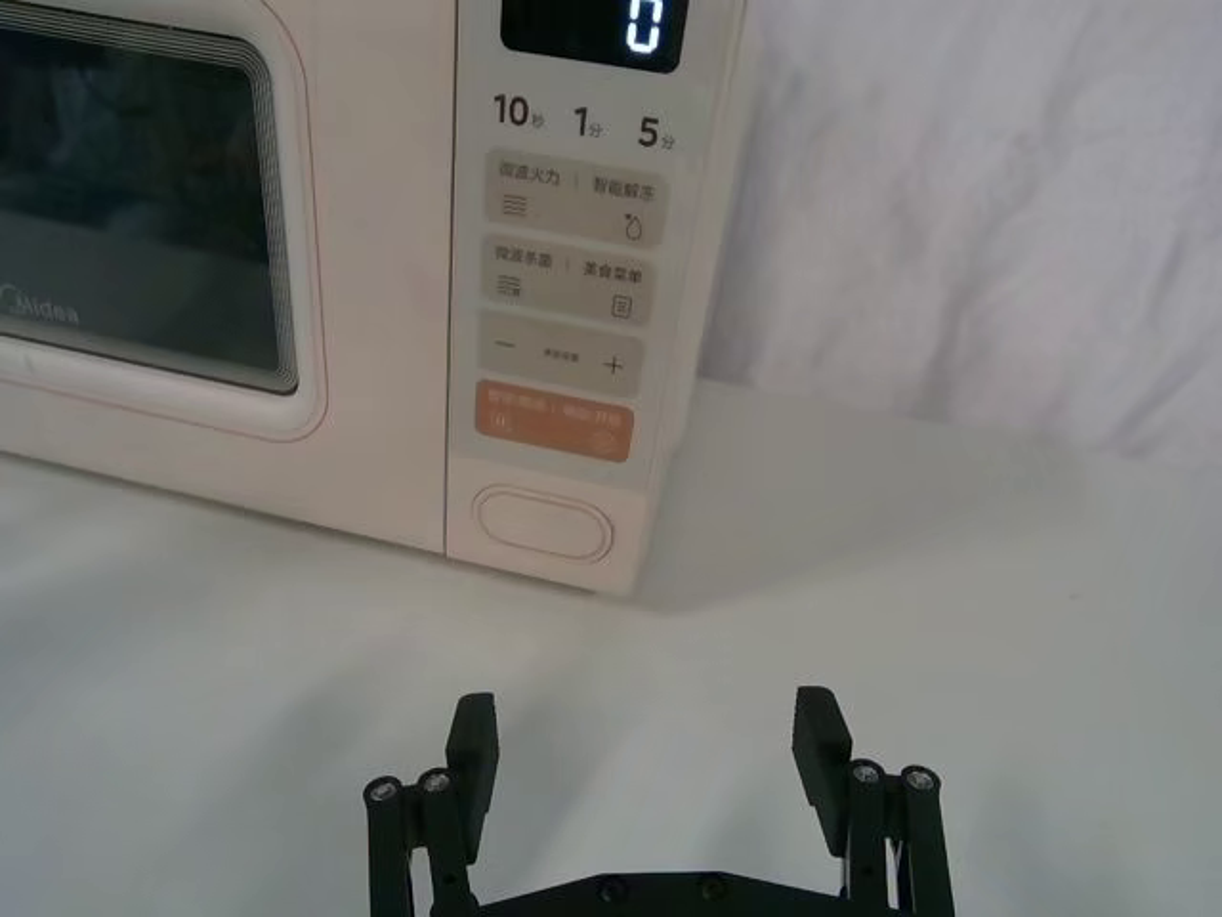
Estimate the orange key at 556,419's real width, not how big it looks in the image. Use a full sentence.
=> Measured across, the orange key at 556,419 comes to 2.1 centimetres.
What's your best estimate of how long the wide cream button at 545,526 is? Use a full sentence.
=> The actual length of the wide cream button at 545,526 is close to 5.6 centimetres.
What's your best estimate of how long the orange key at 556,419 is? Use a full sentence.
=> Lengthwise, the orange key at 556,419 comes in at around 5.8 centimetres.
